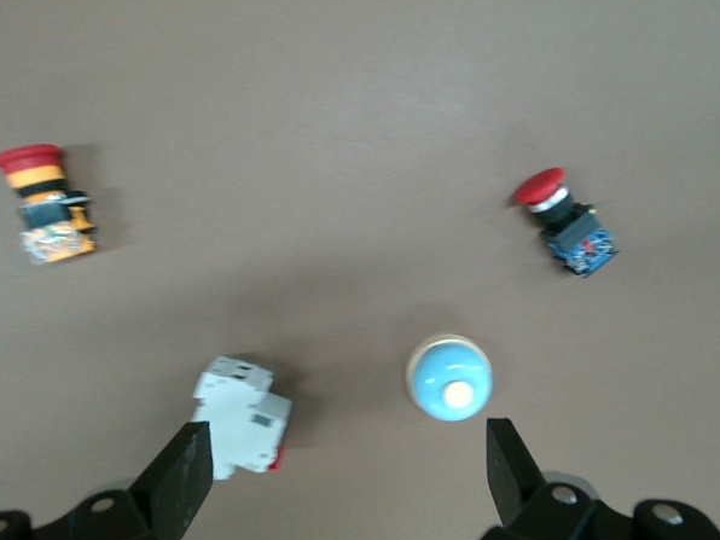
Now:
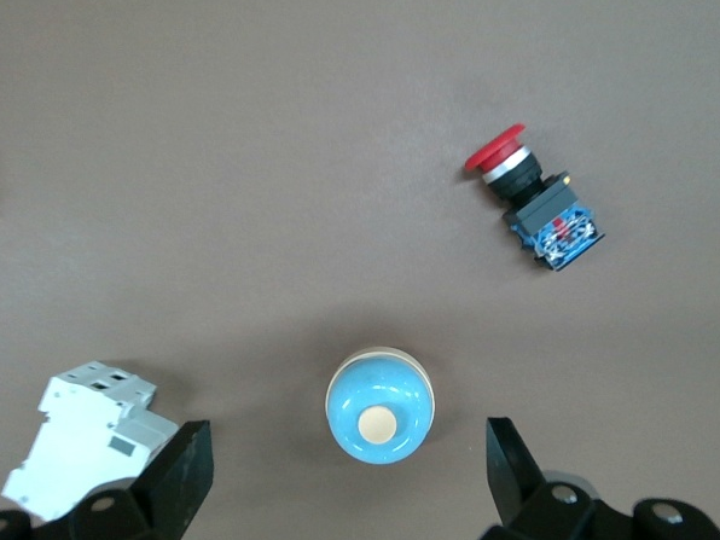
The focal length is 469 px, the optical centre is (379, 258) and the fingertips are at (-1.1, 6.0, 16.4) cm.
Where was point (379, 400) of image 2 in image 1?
[456, 376]
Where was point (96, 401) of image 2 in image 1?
[239, 388]
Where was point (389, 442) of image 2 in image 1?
[465, 406]
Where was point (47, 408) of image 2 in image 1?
[202, 396]
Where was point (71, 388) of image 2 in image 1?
[220, 379]
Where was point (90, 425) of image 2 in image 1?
[236, 407]
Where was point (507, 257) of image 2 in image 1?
[542, 264]
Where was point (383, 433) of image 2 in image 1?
[462, 399]
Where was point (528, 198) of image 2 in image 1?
[564, 225]
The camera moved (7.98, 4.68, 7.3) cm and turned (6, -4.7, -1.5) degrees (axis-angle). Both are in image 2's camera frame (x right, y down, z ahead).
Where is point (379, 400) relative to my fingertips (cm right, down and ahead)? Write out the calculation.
In image 1: (456, 376)
Lens distortion: small
Corrected for the turn = (456, 376) rotated by (-6, 4.7, 1.5) degrees = (495, 435)
Parallax in x = 495 - 379 = 116 px
Pixels from centre = 495 - 379 = 116 px
Depth = (focal length * move right - pixels from centre * move ahead) / parallax = (469 * 7.98 - 116 * 7.3) / 116 = (3742.62 - 846.8) / 116 = 2895.82 / 116 = 25.0 cm
Right of the camera = (x - centre x) * depth / focal length = (379 - 379) * 25.0 / 469 = 0.0 cm
Down from the camera = (y - centre y) * depth / focal length = (400 - 258) * 25.0 / 469 = 7.6 cm
Offset = (right, down, depth) - fingertips = (0.0, 7.6, 25.0) - (-1.1, 6.0, 16.4) = (1.1, 1.6, 8.6) cm
Would the fingertips close on that exact spot? no
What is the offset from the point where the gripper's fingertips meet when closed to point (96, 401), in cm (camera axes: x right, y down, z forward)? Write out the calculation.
In image 1: (239, 388)
Lens distortion: small
Corrected for the turn = (239, 388) rotated by (-6, 4.7, 1.5) degrees = (272, 436)
Parallax in x = 272 - 96 = 176 px
Pixels from centre = 272 - 379 = -107 px
Depth = (focal length * move right - pixels from centre * move ahead) / parallax = (469 * 7.98 - (-107) * 7.3) / 176 = (3742.62 - (-781.1)) / 176 = 4523.72 / 176 = 25.7 cm
Right of the camera ~ -15.7 cm
Down from the camera ~ 8.0 cm
Offset = (right, down, depth) - fingertips = (-15.7, 8.0, 25.7) - (-1.1, 6.0, 16.4) = (-14.6, 2.0, 9.3) cm
Would the fingertips close on that exact spot? no
